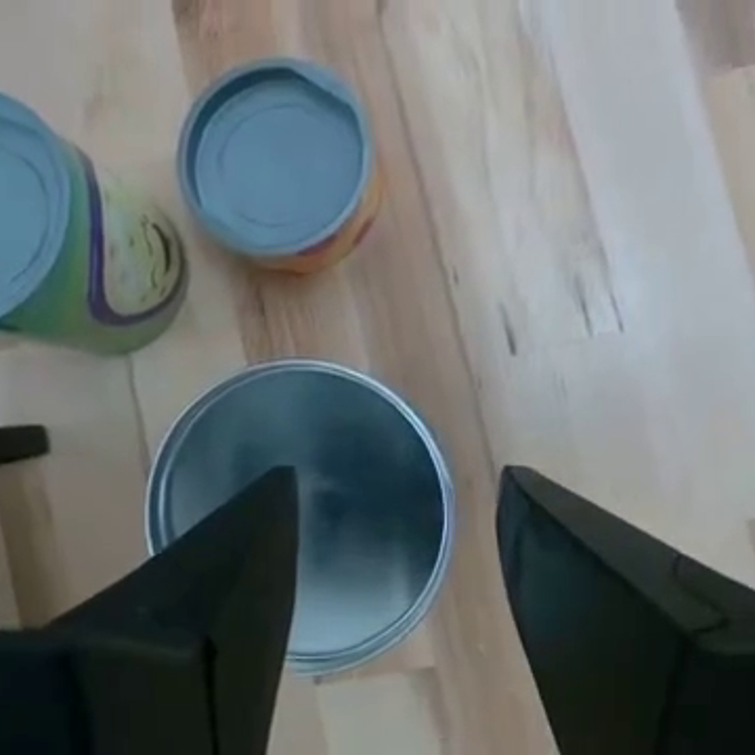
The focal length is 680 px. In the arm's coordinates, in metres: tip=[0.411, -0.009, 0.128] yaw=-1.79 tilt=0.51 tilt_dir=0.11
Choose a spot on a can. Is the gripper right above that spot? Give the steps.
Can: at (9, 242)
Going straight down, the gripper lands at: (437, 476)
Gap right in the image ≈ -0.112 m
Gap up in the image ≈ 0.064 m
Image right, in the arm's axes = (cos(yaw), sin(yaw)) = (cos(-1.79), sin(-1.79)) = (-0.217, -0.976)
Image up, in the arm's axes = (-sin(yaw), cos(yaw)) = (0.976, -0.217)
Move = gap right × image right + gap up × image up = -0.112 × (-0.217, -0.976) + 0.064 × (0.976, -0.217) = (0.087, 0.095) m
Goal = tip + move = (0.411, -0.009) + (0.087, 0.095) = (0.498, 0.086) m
Length of the move = √(0.087² + 0.095²) = 0.129 m
Lined up (within 0.02 m)? 0.129 ≥ 0.02, so no
